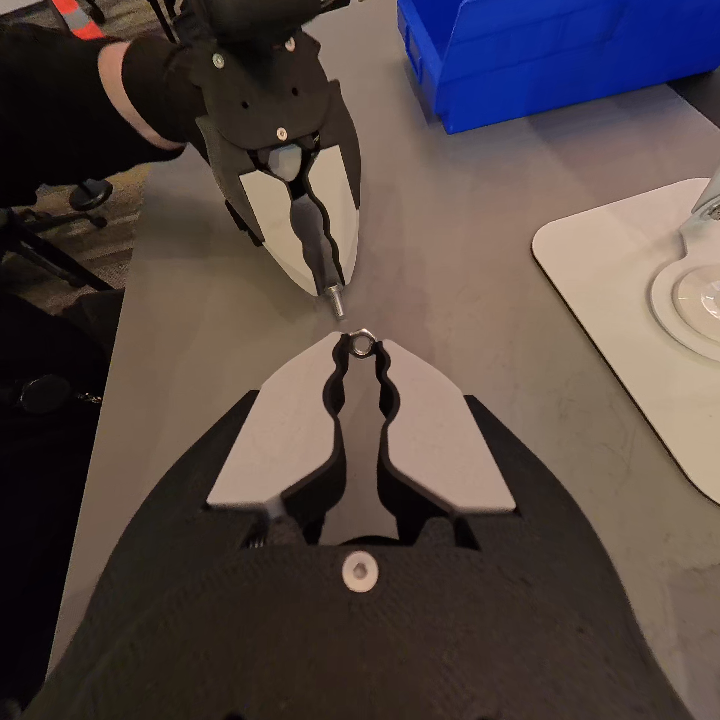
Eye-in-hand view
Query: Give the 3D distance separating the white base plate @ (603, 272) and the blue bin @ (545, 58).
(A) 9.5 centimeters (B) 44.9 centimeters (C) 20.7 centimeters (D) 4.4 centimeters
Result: (C) 20.7 centimeters
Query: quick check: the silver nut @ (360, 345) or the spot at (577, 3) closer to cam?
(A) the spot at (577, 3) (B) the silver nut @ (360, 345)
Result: (B) the silver nut @ (360, 345)
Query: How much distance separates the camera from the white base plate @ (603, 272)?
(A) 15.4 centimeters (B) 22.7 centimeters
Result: (B) 22.7 centimeters
